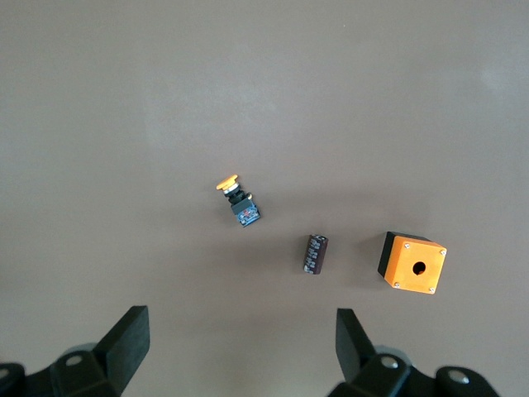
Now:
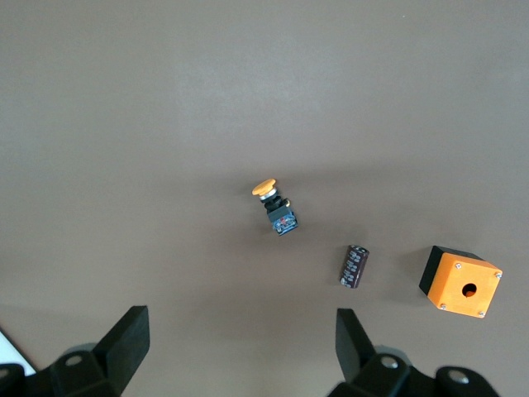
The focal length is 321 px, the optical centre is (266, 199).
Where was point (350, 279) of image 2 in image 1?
[312, 265]
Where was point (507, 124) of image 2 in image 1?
[442, 118]
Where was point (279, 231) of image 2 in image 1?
[243, 222]
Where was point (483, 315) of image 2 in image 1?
[433, 291]
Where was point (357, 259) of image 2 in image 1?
[317, 246]
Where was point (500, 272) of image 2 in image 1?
[444, 250]
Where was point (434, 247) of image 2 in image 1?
[388, 233]
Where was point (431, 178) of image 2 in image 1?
[380, 168]
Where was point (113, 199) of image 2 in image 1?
[85, 200]
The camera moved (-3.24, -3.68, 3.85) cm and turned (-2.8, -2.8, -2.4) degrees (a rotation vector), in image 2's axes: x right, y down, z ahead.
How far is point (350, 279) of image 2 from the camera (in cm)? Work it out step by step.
Match in image 1: (312, 265)
Lens distortion: small
With the camera's turn undone = (312, 265) rotated by (2.8, 2.8, 2.4) degrees = (325, 251)
Disparity in y = 251 - 279 = -28 px
Pixels from centre = 251 - 199 = 52 px
Depth = (focal length * move down - pixels from centre * move ahead) / disparity = (321 * (-3.68) - 52 * 3.85) / (-28) = (-1181.28 - 200.2) / (-28) = -1381.48 / (-28) = 49.3 cm
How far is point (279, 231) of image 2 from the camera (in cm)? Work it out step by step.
Match in image 1: (243, 222)
Lens distortion: small
With the camera's turn undone = (243, 222) rotated by (2.8, 2.8, 2.4) degrees = (258, 206)
Disparity in y = 206 - 231 = -25 px
Pixels from centre = 206 - 199 = 7 px
Depth = (focal length * move down - pixels from centre * move ahead) / disparity = (321 * (-3.68) - 7 * 3.85) / (-25) = (-1181.28 - 26.95) / (-25) = -1208.23 / (-25) = 48.3 cm
